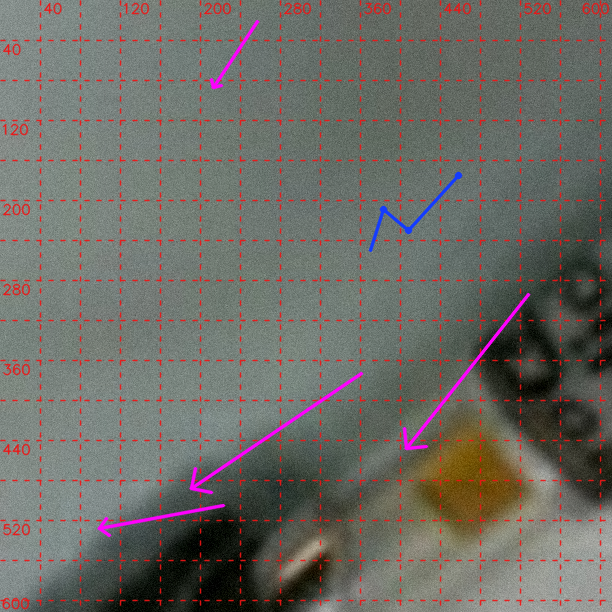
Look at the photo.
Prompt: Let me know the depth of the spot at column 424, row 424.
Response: ~7.6 cm

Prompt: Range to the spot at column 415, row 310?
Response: ~8.0 cm

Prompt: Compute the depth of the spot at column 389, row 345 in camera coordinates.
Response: ~8.1 cm

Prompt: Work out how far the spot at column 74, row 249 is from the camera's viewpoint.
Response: ~7.9 cm

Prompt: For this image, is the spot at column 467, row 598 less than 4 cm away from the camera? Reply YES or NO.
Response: NO

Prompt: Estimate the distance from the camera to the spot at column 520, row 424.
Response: ~7.1 cm

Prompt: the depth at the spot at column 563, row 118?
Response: ~7.5 cm

